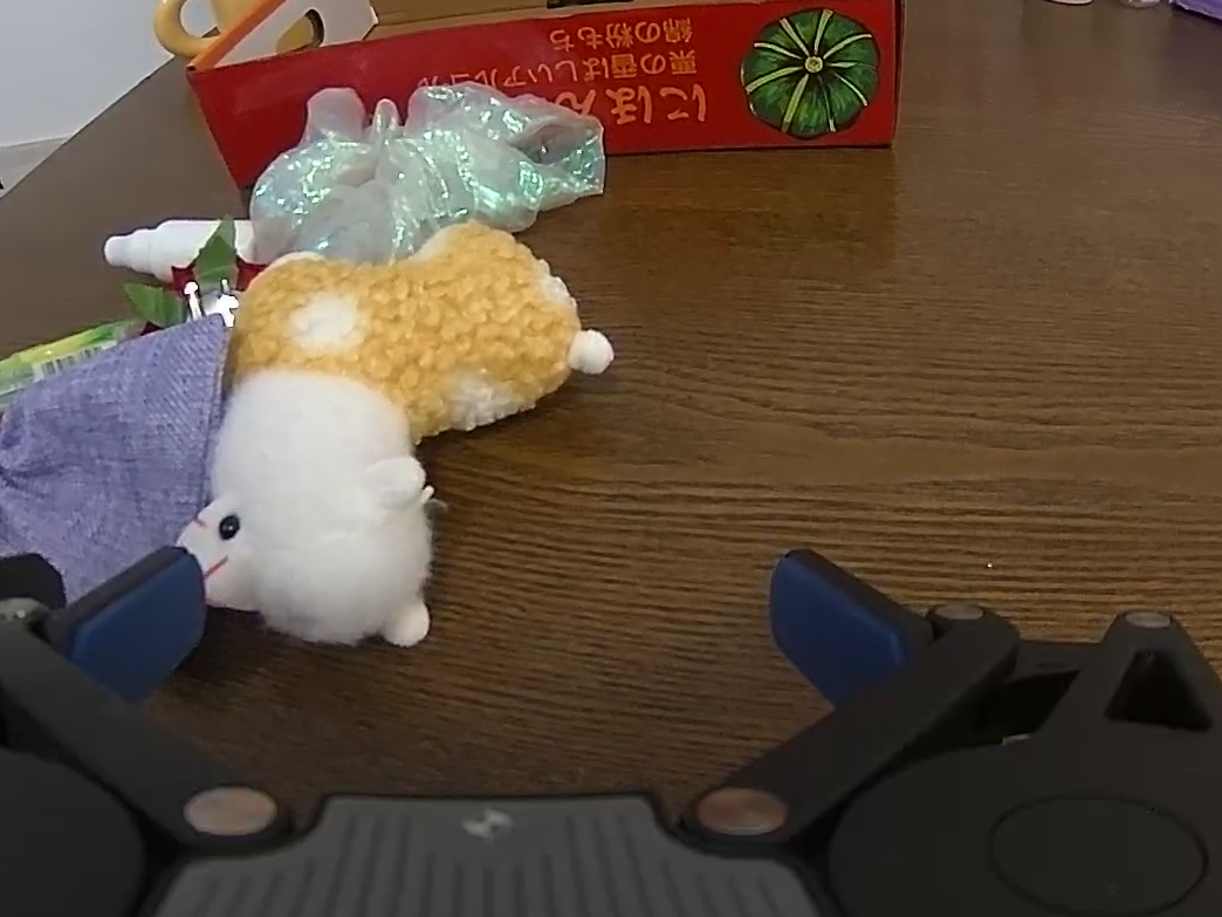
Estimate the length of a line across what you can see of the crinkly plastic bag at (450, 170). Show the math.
Physical span: about 14.5 cm
Edge pixels: (257, 179), (606, 163)
Span in the image = sqrt((606 - 257)^2 + (179 - 163)^2) = 349 px
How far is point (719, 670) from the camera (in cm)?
18.9
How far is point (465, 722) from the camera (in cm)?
19.2
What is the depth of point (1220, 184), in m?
0.28
